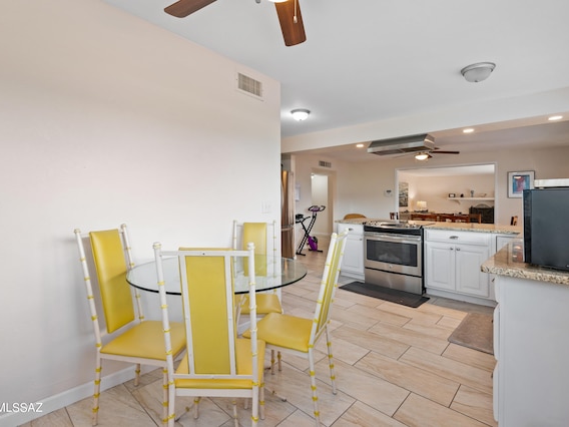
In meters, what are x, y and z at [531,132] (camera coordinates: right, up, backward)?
(4.19, 1.37, -5.14)

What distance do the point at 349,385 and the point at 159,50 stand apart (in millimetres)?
2766

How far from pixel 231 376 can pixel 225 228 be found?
60.5 inches

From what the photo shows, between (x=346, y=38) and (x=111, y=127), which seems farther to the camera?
(x=346, y=38)

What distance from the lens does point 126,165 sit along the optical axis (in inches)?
79.6

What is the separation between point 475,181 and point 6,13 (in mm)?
13176

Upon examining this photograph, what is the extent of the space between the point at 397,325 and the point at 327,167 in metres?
5.80

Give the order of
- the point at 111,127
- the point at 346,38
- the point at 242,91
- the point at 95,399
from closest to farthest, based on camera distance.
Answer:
the point at 95,399 < the point at 111,127 < the point at 346,38 < the point at 242,91

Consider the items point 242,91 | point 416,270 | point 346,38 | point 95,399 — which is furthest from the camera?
point 416,270

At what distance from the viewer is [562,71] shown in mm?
2836

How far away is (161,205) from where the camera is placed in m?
2.23

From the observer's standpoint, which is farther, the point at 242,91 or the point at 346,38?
the point at 242,91

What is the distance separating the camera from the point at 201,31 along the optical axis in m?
2.24

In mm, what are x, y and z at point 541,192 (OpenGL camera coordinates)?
(1211, 97, -1429)

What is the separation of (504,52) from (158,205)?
309cm

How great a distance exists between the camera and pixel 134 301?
6.87 ft

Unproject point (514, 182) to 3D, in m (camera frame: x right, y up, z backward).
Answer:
(5.15, 0.69, -6.77)

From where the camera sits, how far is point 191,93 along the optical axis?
2.40 metres

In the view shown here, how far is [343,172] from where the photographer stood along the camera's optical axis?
9.15 meters

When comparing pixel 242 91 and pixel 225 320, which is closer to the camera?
pixel 225 320

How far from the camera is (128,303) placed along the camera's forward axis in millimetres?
1871

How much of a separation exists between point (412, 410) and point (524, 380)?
652 mm

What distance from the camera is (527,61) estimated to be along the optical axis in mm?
2661
